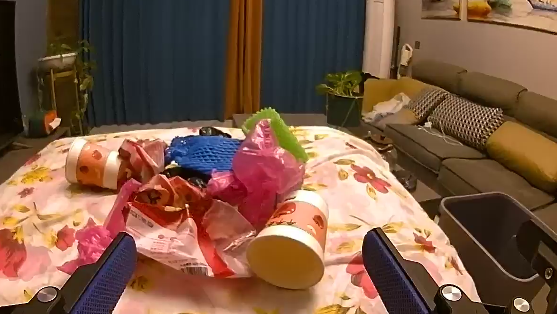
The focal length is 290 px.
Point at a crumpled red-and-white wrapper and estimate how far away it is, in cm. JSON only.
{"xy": [182, 233], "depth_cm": 27.4}
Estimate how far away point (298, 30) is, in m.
3.024
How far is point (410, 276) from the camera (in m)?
0.075
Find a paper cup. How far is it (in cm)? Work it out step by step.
Location: (291, 247)
Opposite edges: (256, 236), (325, 242)
Size in the image = √((325 − 256)² + (242 − 236)²) = 69 px
Physical size ≈ 6.3 cm
Depth = focal length × physical size ÷ size in the image = 290 × 6.3 ÷ 69 = 26.5 cm
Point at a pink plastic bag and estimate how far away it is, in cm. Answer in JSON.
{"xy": [262, 172], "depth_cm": 31.5}
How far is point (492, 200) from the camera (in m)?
0.443
